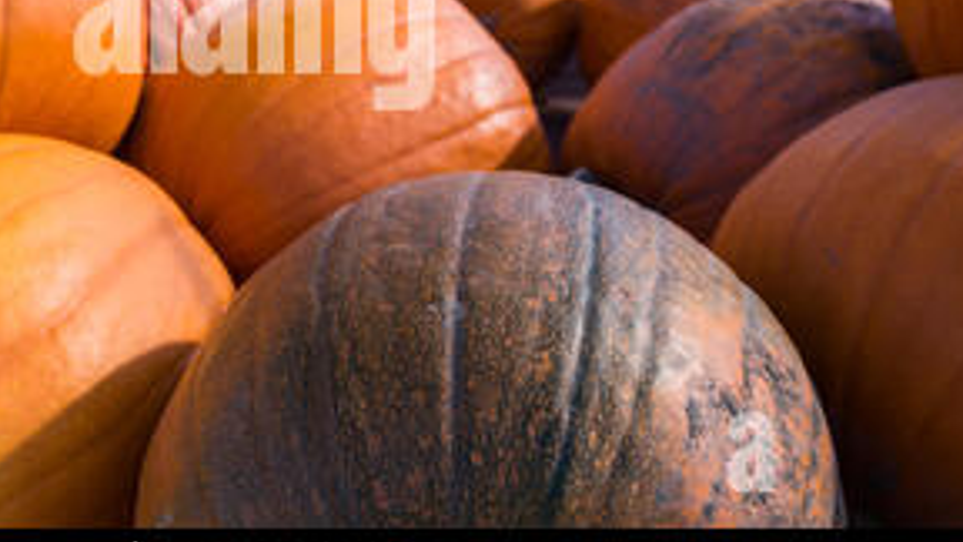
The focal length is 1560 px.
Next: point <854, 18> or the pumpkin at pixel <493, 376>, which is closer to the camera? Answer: The pumpkin at pixel <493, 376>.
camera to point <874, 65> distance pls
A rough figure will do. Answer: 102 cm.
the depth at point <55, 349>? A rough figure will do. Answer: 78 cm.
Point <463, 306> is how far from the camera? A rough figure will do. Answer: 69 cm.
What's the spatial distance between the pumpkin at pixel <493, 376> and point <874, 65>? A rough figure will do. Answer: 49 cm.
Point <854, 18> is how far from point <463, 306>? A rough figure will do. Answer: 51 cm.
